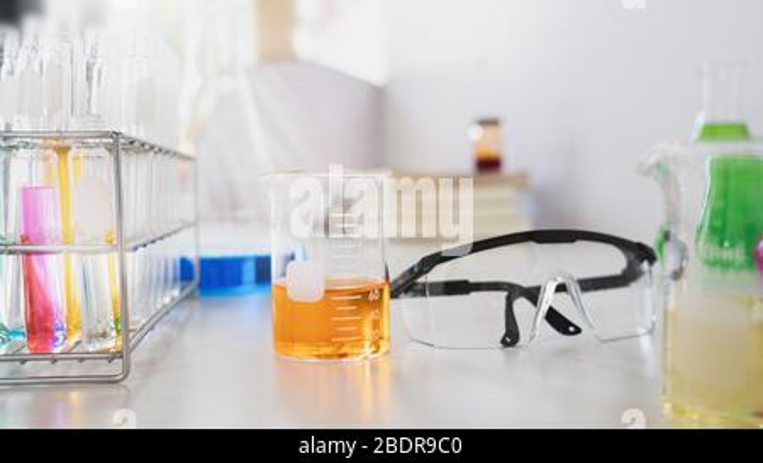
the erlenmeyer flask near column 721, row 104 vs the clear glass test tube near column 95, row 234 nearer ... the clear glass test tube
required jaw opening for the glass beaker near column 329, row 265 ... 5.6 cm
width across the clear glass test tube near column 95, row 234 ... 1.7 cm
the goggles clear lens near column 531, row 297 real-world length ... 13.2 cm
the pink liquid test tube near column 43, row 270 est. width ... 1.7 cm
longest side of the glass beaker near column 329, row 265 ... 9.1 cm
